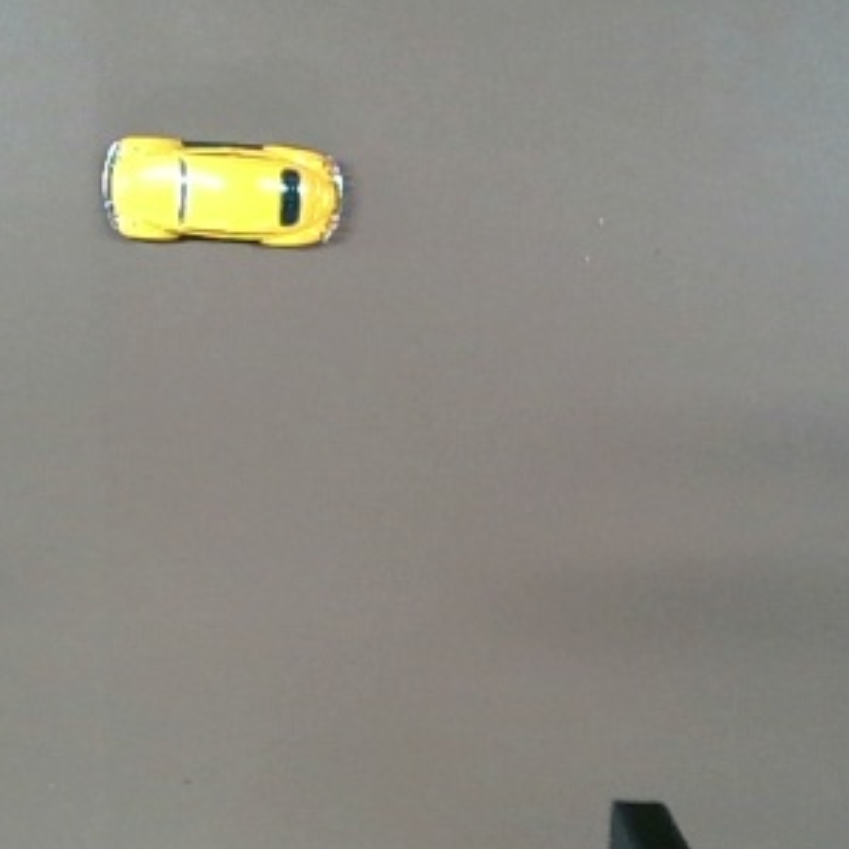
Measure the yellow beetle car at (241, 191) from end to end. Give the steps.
True size: about 11.2 cm
Edges: (102, 186), (342, 196)
Apparent size = sqrt((342 - 102)^2 + (196 - 186)^2) = 240 px
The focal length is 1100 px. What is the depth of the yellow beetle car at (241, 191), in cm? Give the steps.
Distance from the camera = focal length * true size / apparent size = 1100 * 11.2 / 240 = 51.3 cm
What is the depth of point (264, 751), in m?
0.59
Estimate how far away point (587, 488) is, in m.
0.56
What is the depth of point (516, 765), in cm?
58.9
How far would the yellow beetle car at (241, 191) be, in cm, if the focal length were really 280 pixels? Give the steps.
Distance from the camera = focal length * true size / apparent size = 280 * 11.2 / 240 = 13.1 cm
